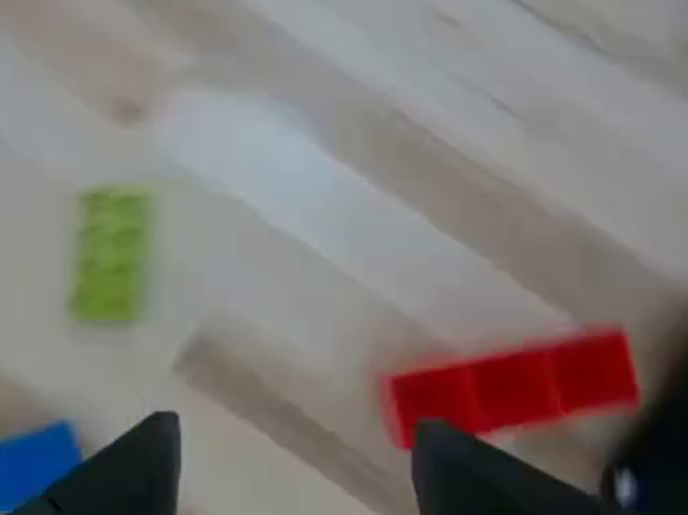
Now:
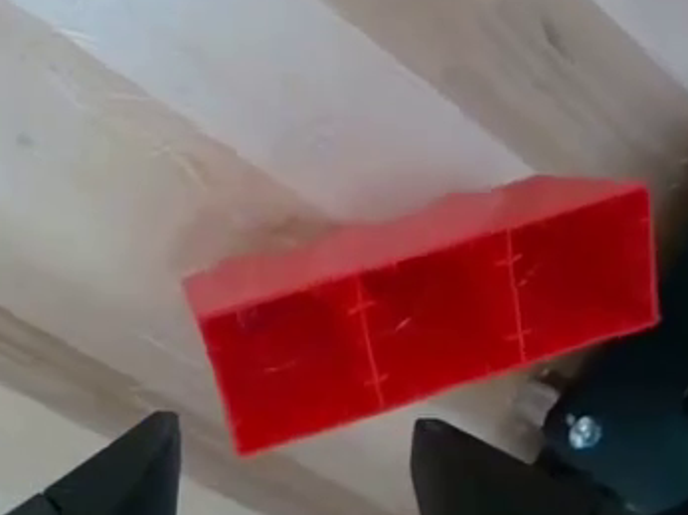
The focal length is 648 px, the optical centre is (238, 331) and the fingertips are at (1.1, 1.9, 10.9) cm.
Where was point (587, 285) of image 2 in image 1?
[600, 377]
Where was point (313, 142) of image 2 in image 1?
[444, 306]
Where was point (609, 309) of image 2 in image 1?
[609, 391]
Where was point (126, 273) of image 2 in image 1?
[339, 374]
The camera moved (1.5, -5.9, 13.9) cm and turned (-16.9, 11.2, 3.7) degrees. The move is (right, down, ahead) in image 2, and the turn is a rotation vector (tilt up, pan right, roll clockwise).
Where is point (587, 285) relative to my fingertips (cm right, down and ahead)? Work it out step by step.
Match in image 1: (600, 377)
Lens distortion: small
With the camera's turn undone = (600, 377) rotated by (16.9, -11.2, -3.7) degrees = (451, 169)
Shift in x = 451 − 587 = -136 px
Pixels from centre = 451 − 238 = 213 px
Depth = (focal length × move right − pixels from centre × move ahead) / shift = (648 × 1.5 − 213 × 13.9) / (-136) = (972 − 2960.7) / (-136) = -1988.7 / (-136) = 14.6 cm
Right of the camera = (x − centre x) × depth / focal length = (587 − 238) × 14.6 / 648 = 7.9 cm
Down from the camera = (y − centre y) × depth / focal length = (285 − 331) × 14.6 / 648 = -1.0 cm
Offset = (right, down, depth) − fingertips = (7.9, -1.0, 14.6) − (1.1, 1.9, 10.9) = (6.8, -2.9, 3.7) cm
Between the fingers? no
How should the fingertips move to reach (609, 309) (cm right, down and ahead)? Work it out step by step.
Match in image 1: (609, 391)
Lens distortion: small
With the camera's turn undone = (609, 391) rotated by (16.9, -11.2, -3.7) degrees = (458, 182)
Shift in x = 458 − 609 = -151 px
Pixels from centre = 458 − 238 = 220 px
Depth = (focal length × move right − pixels from centre × move ahead) / shift = (648 × 1.5 − 220 × 13.9) / (-151) = (972 − 3058) / (-151) = -2086 / (-151) = 13.8 cm
Right of the camera = (x − centre x) × depth / focal length = (609 − 238) × 13.8 / 648 = 7.9 cm
Down from the camera = (y − centre y) × depth / focal length = (309 − 331) × 13.8 / 648 = -0.5 cm
Offset = (right, down, depth) − fingertips = (7.9, -0.5, 13.8) − (1.1, 1.9, 10.9) = (6.8, -2.4, 2.9) cm
Between the fingers? no
